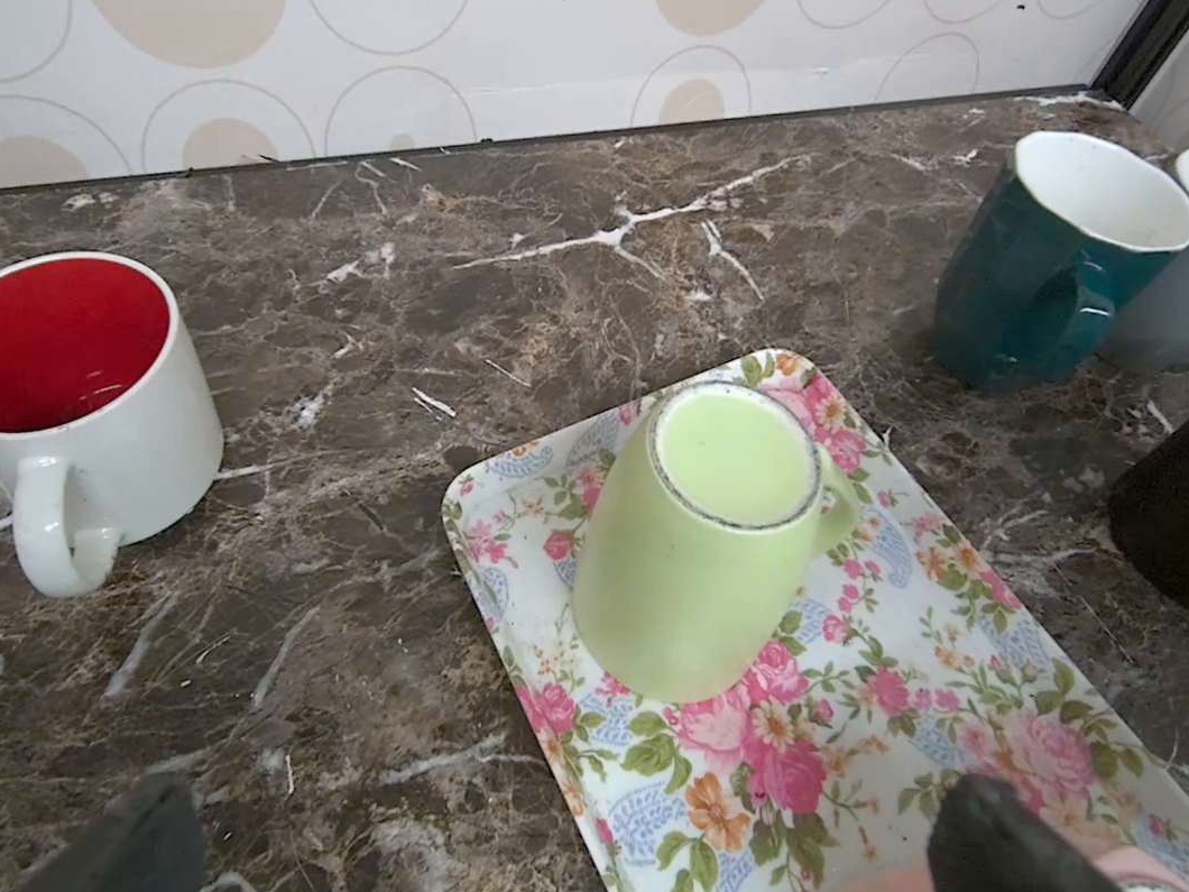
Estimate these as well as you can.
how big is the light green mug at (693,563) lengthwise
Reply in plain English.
Taking its longest dimension, the light green mug at (693,563) measures about 11.9 cm.
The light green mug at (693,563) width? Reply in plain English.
The physical width of the light green mug at (693,563) comes out to 7.3 cm.
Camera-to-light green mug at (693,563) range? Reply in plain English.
The range from the camera to the light green mug at (693,563) is 23.7 cm.
